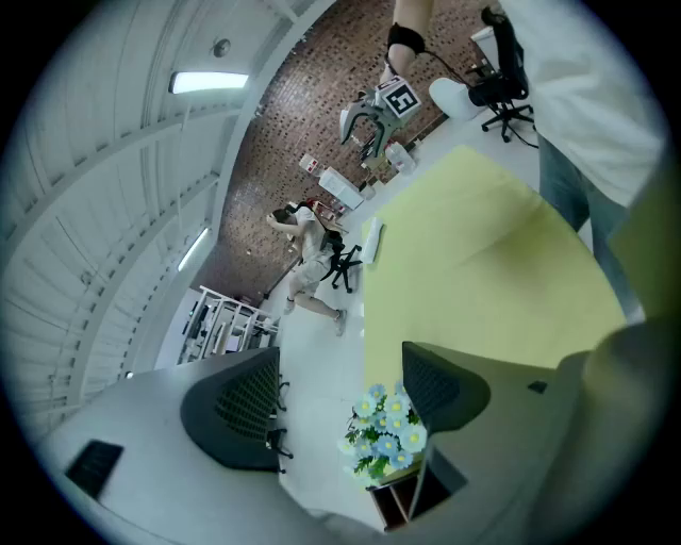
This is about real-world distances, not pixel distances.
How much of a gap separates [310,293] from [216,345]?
8.647ft

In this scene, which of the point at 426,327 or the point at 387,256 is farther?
the point at 387,256

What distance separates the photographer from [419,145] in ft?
6.751

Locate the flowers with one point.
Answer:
(385, 425)

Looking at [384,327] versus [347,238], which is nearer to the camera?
[384,327]

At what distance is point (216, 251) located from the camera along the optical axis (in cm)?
425.3

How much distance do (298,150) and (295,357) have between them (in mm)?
3422

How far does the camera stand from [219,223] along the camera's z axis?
3458 mm

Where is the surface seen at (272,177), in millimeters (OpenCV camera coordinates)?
(-1359, -1769, 2710)

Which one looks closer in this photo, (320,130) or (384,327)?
(384,327)

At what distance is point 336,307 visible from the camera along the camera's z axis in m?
2.031

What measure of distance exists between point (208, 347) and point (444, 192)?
13.547 ft

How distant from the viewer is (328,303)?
221.5 cm

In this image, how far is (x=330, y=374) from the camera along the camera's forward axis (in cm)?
158.2

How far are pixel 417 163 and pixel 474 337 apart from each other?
2.475 meters

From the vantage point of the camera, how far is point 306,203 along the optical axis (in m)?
1.696

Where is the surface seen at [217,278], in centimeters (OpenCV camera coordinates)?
(-491.2, 35.7, 535.2)

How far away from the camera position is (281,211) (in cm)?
150.8
